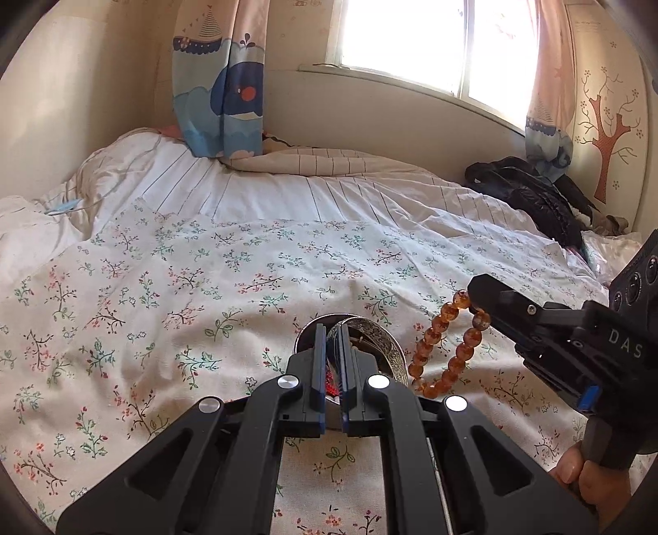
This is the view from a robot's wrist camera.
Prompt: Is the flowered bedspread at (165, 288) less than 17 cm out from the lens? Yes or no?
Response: no

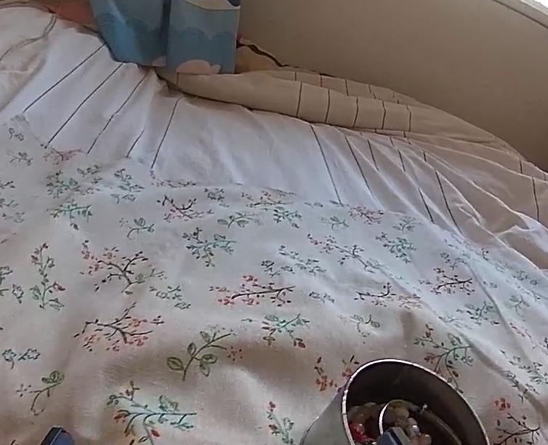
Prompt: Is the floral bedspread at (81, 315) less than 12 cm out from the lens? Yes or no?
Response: no

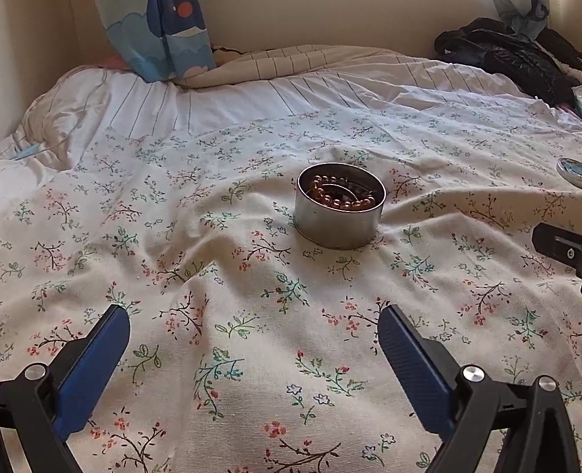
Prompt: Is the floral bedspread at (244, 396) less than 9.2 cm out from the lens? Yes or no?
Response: no

